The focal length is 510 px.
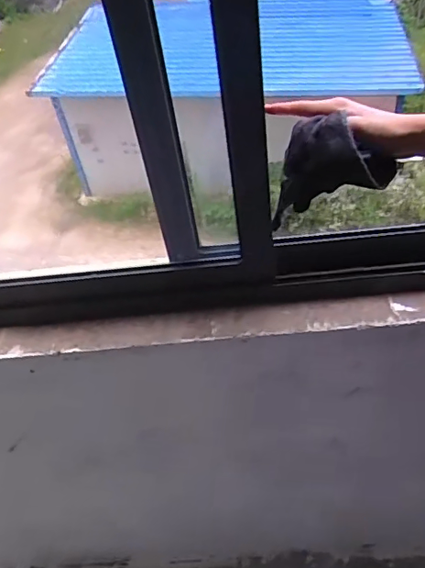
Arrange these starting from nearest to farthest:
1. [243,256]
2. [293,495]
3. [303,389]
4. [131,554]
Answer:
[243,256] → [303,389] → [293,495] → [131,554]

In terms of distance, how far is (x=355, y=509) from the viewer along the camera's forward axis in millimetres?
1246

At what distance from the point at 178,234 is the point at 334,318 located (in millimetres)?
268

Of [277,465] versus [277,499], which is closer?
[277,465]

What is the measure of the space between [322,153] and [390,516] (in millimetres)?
1067

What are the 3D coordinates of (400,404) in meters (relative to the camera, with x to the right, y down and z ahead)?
(0.333, 0.212, 0.906)

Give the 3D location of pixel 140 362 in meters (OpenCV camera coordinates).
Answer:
(-0.116, 0.127, 0.839)

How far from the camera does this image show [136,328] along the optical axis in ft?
2.639

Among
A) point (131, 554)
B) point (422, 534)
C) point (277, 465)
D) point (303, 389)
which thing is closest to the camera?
point (303, 389)

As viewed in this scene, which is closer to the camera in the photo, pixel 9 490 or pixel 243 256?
pixel 243 256

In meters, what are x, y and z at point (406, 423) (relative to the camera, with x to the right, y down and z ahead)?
(0.358, 0.257, 0.945)

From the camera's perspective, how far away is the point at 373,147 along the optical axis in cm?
55.2

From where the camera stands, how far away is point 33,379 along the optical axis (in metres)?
0.854

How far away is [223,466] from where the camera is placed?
1079mm

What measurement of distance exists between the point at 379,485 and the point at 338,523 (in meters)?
0.250

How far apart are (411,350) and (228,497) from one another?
60.4cm

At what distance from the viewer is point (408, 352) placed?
0.819 meters

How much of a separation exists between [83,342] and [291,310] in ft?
1.067

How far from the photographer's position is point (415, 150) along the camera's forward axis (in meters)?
0.556

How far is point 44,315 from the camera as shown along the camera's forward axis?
2.778 feet

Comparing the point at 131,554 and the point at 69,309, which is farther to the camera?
the point at 131,554

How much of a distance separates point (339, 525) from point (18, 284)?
1020 mm

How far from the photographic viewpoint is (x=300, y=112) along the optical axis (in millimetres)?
590
